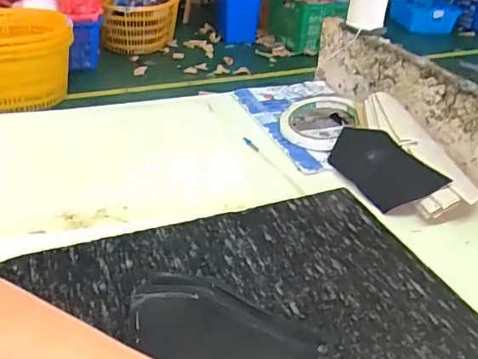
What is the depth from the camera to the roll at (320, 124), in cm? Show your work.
Opposite edges: (279, 124), (361, 124)
Physical size parallel to the image plane: about 9.7 cm
Apparent size = 361 - 279 = 82 px
Focal length: about 500 px
Distance from the camera = focal length * physical size / apparent size = 500 * 9.7 / 82 = 59.1 cm
